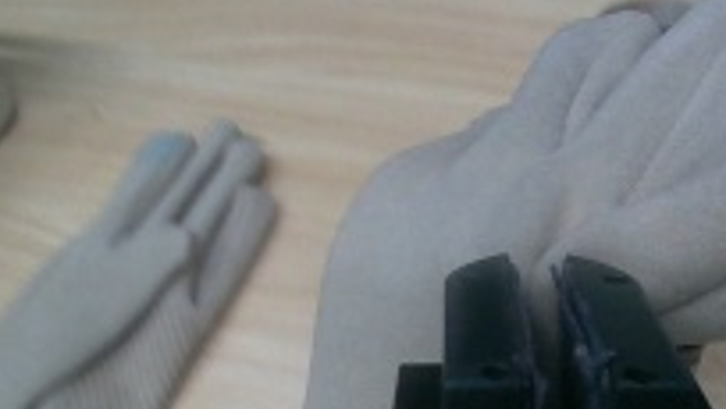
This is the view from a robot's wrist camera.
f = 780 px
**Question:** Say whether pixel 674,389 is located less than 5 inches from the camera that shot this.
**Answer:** Yes.

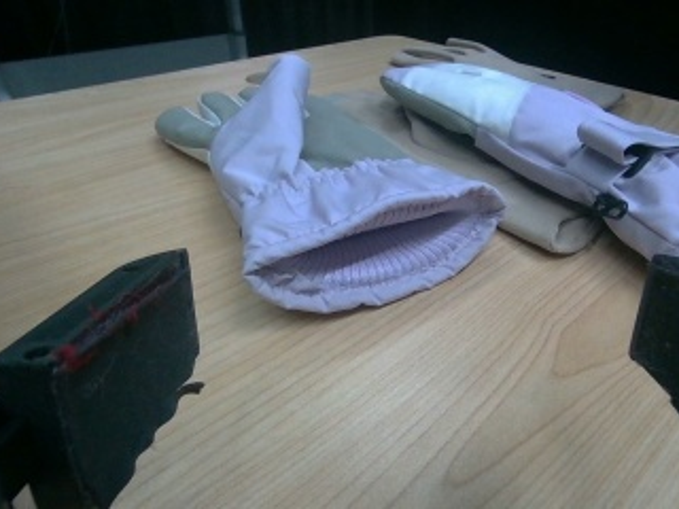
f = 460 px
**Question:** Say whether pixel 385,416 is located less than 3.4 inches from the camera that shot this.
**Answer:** No.

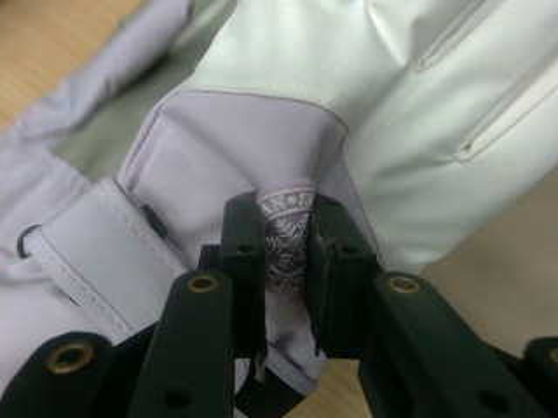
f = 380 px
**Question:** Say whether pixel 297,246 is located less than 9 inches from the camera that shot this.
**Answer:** Yes.

